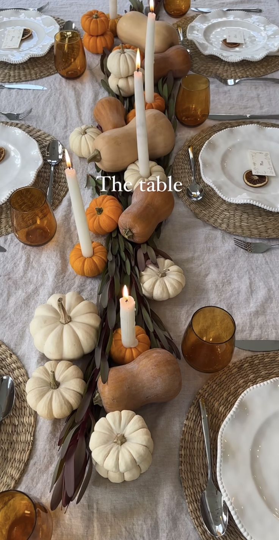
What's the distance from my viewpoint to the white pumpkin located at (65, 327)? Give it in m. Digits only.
0.982
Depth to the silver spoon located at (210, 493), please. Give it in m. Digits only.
0.869
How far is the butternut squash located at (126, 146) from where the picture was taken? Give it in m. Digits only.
1.205
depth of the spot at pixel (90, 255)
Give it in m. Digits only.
1.095
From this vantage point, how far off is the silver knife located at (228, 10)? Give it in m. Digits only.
1.608
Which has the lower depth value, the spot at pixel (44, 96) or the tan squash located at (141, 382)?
tan squash located at (141, 382)
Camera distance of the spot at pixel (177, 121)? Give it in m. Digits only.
1.367
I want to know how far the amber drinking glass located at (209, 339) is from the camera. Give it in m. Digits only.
0.992
